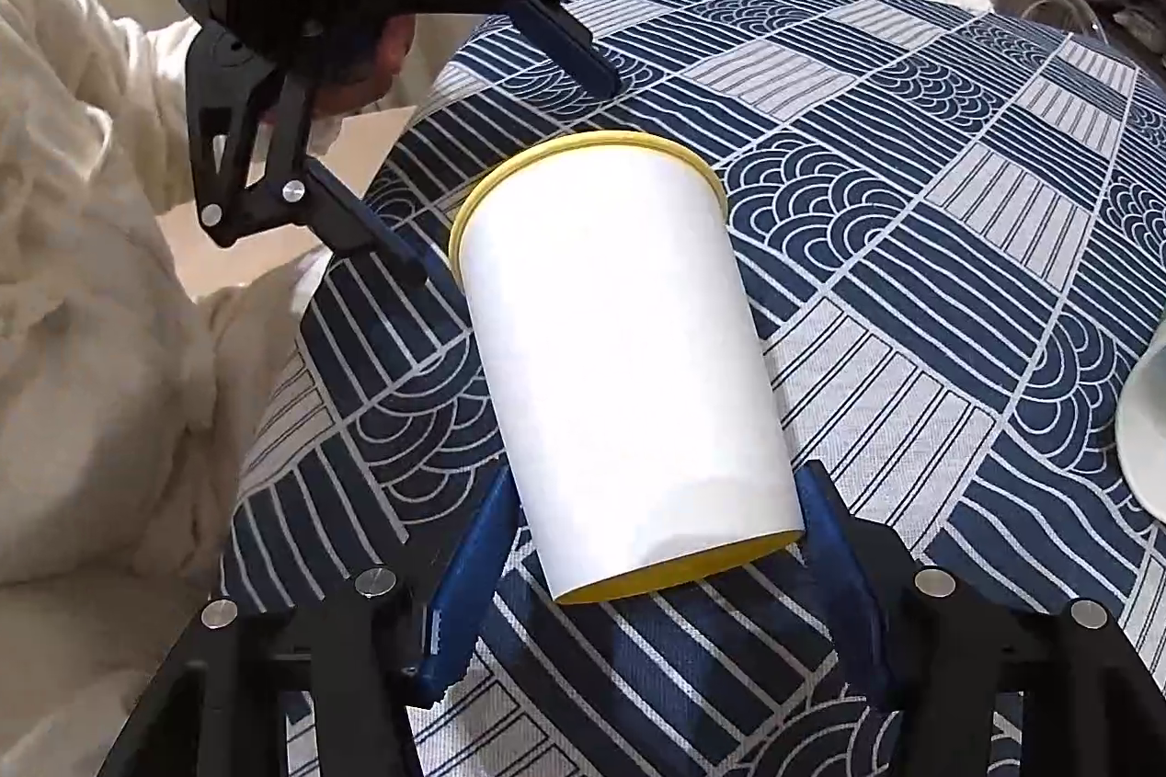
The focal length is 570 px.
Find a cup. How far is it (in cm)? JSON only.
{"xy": [590, 252], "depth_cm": 11.0}
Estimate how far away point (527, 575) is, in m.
0.13
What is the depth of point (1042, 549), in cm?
12.3
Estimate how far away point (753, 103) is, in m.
0.26
